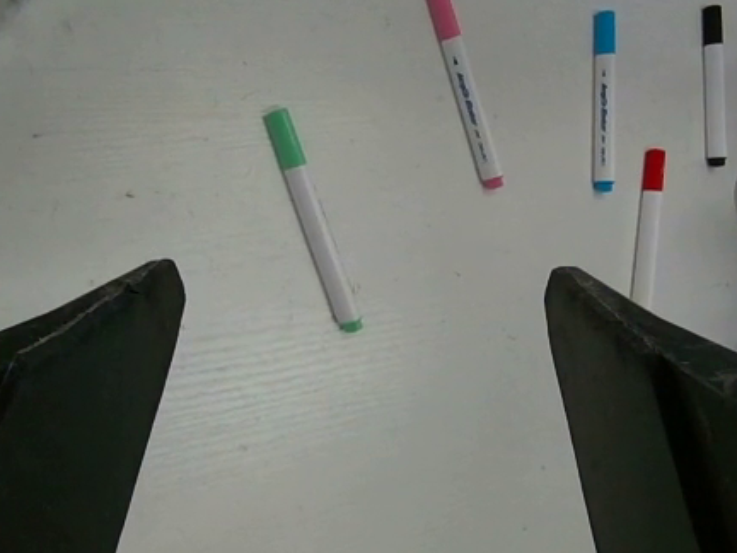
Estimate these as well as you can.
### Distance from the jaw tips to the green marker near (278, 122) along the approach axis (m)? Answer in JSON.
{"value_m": 0.167}

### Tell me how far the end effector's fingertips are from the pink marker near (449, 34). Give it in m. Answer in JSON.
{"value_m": 0.271}

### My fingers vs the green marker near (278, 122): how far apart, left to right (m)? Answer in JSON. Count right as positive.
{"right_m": -0.050}

